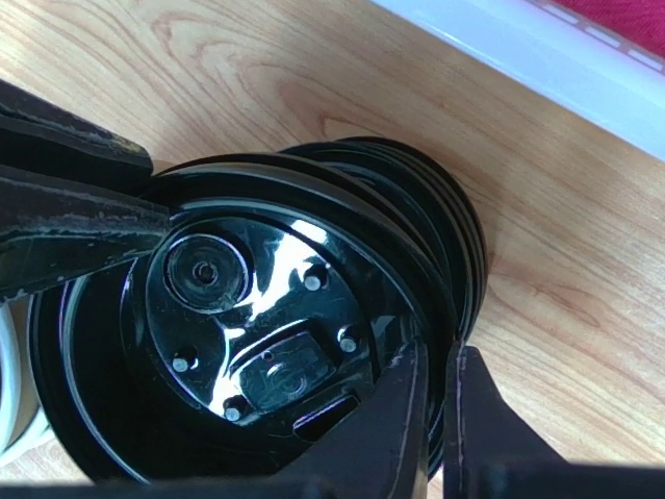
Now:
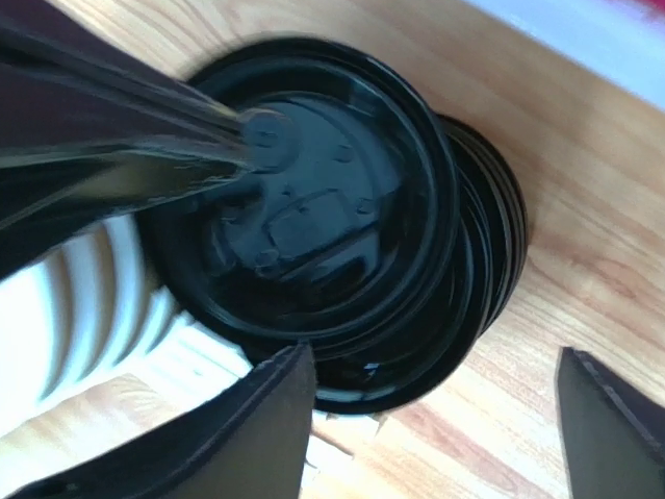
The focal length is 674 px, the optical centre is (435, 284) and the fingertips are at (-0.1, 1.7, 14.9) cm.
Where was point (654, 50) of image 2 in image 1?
[629, 84]
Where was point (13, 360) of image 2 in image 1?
out of view
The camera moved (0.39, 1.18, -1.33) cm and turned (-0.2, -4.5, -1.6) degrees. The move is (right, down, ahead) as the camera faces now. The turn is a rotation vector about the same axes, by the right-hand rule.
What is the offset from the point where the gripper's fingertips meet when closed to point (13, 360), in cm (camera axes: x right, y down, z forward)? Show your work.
In image 1: out of view, so can't triangulate
Estimated depth ≈ 16.1 cm
Right of the camera = (x - centre x) × depth / focal length = (13 - 435) × 16.1 / 674 = -10.1 cm
Down from the camera = (y - centre y) × depth / focal length = (360 - 284) × 16.1 / 674 = 1.8 cm
Offset = (right, down, depth) - fingertips = (-10.1, 1.8, 16.1) - (-0.1, 1.7, 14.9) = (-10.0, 0.1, 1.2) cm
Between the fingers? no
